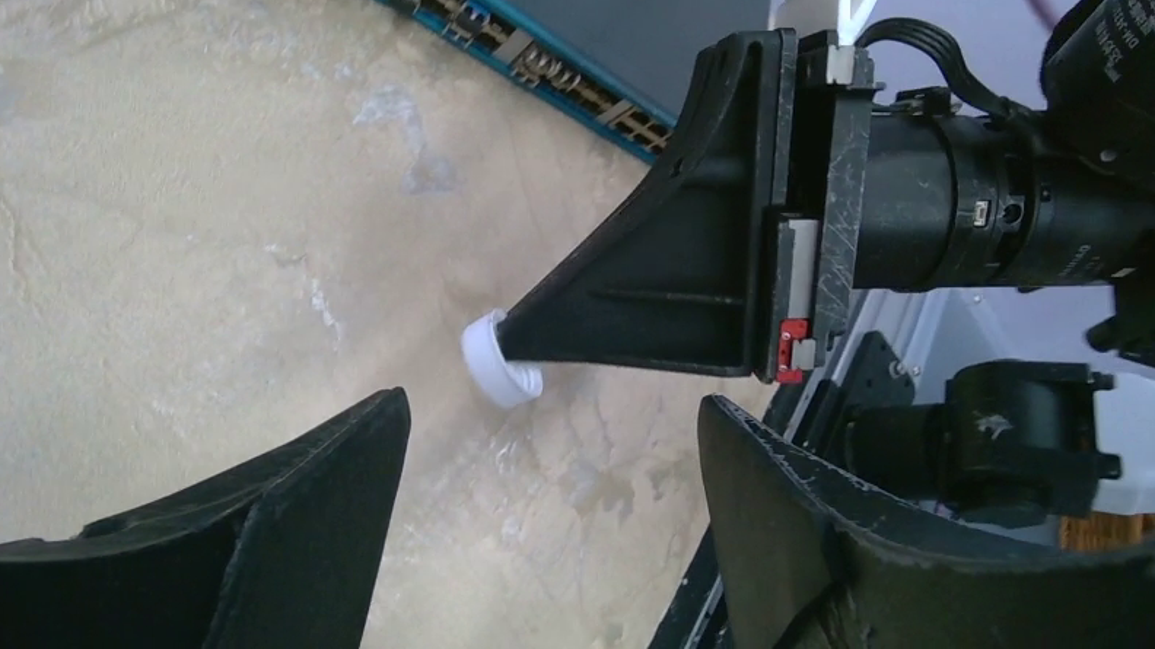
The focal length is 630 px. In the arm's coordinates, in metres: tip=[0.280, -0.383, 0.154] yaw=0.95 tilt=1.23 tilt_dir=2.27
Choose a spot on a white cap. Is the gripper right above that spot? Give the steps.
White cap: pixel (508, 379)
Where the gripper would land: (366, 446)
Gap right in the image ≈ 0.012 m
Gap up in the image ≈ 0.014 m
Image right, in the arm's axes = (cos(yaw), sin(yaw)) = (cos(0.95), sin(0.95)) = (0.582, 0.813)
Image up, in the arm's axes = (-sin(yaw), cos(yaw)) = (-0.813, 0.582)
Move = gap right × image right + gap up × image up = 0.012 × (0.582, 0.813) + 0.014 × (-0.813, 0.582) = (-0.004, 0.018) m
Goal = tip + move = (0.280, -0.383) + (-0.004, 0.018) = (0.276, -0.365) m
Length of the move = √((-0.004)² + 0.018²) = 0.018 m
Lined up (within 0.02 m)? 0.018 < 0.02, so yes
